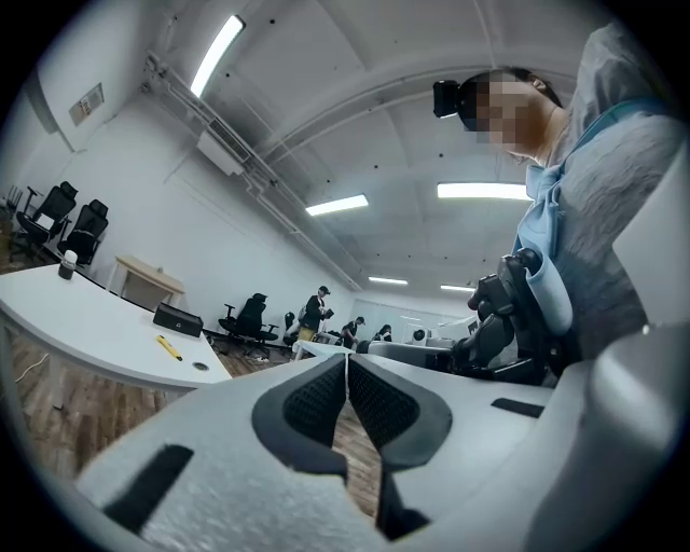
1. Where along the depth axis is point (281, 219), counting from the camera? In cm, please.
338.6 cm
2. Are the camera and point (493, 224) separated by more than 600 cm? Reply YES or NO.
NO
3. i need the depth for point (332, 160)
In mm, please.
2586 mm
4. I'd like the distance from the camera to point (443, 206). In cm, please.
278.2 cm
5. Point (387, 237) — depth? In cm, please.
436.3 cm
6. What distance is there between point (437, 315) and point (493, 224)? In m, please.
3.268 m
